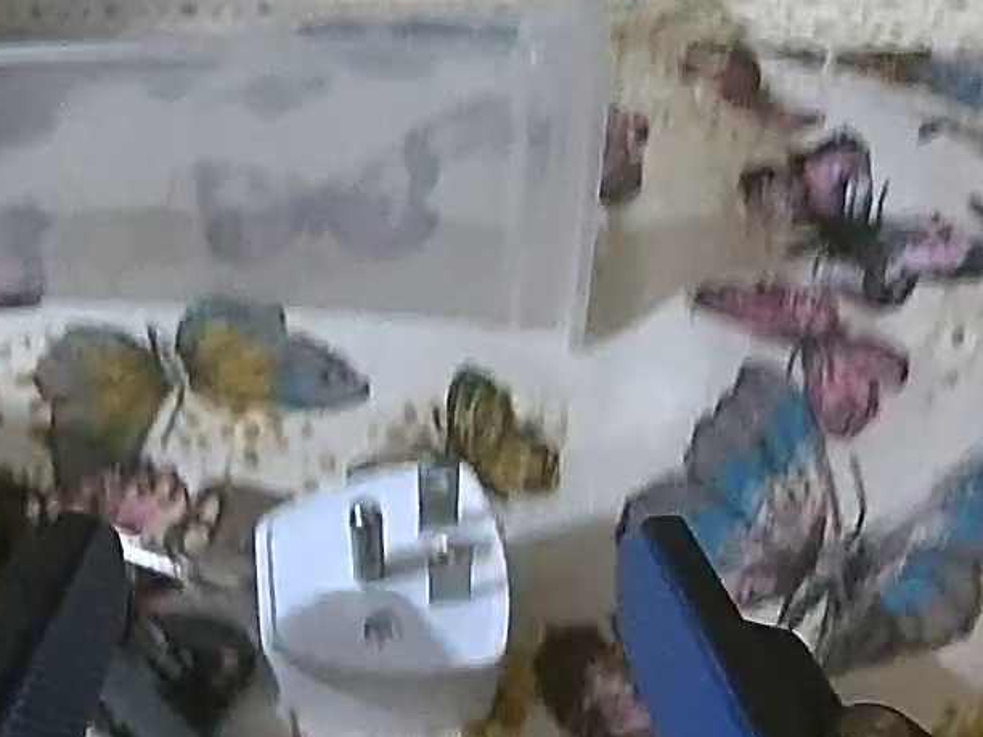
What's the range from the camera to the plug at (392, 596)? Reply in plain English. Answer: I'd say 137 mm.
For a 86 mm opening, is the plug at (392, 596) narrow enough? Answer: Yes
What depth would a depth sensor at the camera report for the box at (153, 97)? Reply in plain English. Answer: Its depth is about 207 mm.
